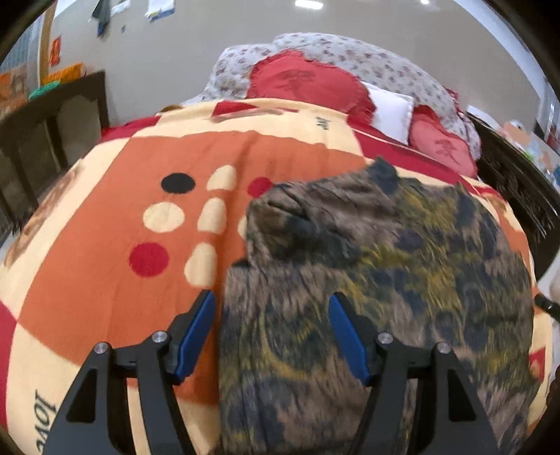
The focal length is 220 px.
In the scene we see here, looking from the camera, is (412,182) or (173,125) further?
(173,125)

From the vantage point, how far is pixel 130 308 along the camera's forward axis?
0.113 m

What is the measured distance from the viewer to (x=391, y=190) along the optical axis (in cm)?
18.8

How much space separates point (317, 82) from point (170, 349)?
0.695 m

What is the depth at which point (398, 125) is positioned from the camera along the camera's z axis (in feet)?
1.915

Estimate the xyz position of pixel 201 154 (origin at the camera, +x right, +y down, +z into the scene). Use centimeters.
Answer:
(-7.6, -9.1, 20.9)

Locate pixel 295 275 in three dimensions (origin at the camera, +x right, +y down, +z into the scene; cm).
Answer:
(1.6, 2.4, 14.0)

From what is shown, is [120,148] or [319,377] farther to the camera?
[120,148]

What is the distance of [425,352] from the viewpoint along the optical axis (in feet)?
0.202

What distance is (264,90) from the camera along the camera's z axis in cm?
56.5

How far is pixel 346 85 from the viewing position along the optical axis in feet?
1.606

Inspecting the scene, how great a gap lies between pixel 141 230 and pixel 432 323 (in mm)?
246

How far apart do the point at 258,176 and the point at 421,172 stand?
0.786 feet

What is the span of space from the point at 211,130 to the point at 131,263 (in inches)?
7.55

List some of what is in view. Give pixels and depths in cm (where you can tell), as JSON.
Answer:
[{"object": "white pillow", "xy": [389, 109], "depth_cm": 56.3}, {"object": "dark wooden side table", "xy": [57, 143]}, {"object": "dark patterned garment", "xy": [385, 266], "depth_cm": 15.5}]

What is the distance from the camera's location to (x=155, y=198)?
0.170 meters

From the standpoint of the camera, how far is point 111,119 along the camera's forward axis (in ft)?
3.392

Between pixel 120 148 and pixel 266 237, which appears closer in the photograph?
pixel 266 237
